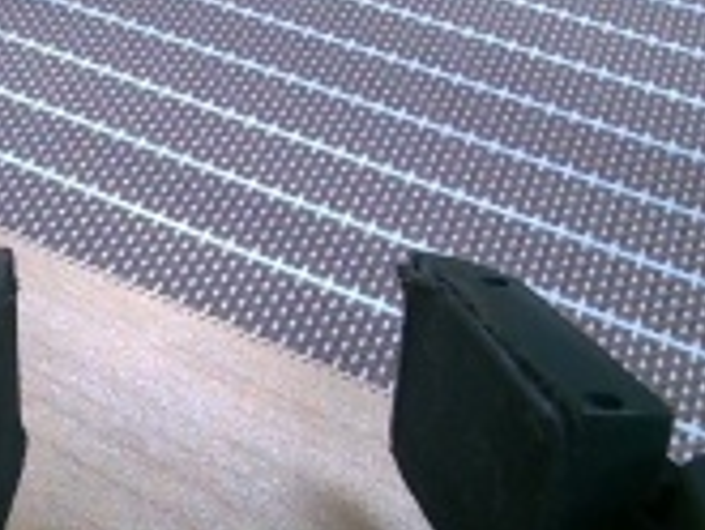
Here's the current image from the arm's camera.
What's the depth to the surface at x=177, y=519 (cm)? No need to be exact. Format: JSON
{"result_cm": 11}

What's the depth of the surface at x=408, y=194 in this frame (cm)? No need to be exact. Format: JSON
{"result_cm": 15}

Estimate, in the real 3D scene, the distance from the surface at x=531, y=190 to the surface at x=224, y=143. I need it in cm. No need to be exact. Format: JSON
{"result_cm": 5}

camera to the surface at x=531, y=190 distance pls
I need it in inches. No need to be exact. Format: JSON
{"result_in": 6}

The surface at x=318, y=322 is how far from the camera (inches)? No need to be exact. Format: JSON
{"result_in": 5}

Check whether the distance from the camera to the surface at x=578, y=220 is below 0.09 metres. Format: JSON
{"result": false}

